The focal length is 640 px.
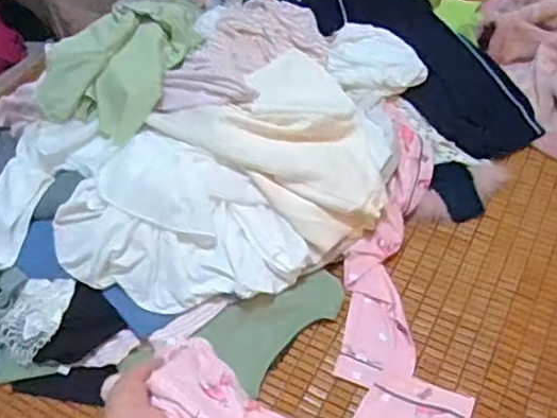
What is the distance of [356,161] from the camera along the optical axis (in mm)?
1068

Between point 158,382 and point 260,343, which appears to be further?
point 260,343

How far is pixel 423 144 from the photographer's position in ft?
3.882

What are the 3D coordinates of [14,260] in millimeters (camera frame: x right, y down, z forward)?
(-440, 86, 1066)

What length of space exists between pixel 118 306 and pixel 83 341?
7.4 cm

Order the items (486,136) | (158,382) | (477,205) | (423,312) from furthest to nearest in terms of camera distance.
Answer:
(486,136)
(477,205)
(423,312)
(158,382)

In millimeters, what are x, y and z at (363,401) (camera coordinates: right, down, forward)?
(122, 279, 927)

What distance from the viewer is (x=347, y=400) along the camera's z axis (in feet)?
3.093

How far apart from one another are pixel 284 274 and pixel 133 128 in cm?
37.2

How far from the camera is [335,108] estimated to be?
110.6 cm

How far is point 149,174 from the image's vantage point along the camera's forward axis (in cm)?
105.7

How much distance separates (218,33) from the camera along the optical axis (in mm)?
1274

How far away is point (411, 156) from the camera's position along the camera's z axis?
1.170 m

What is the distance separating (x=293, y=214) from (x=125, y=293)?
30.2 centimetres

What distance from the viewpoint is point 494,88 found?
4.482ft

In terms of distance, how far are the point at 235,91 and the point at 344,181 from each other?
9.60 inches

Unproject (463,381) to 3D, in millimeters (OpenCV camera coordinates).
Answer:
(275, 256, 951)

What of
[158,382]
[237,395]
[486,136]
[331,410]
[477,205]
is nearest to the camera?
[158,382]

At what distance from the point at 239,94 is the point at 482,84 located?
1.923 feet

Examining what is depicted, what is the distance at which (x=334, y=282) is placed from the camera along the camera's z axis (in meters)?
1.069

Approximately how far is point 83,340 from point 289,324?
322 millimetres

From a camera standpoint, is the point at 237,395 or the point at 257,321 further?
the point at 257,321
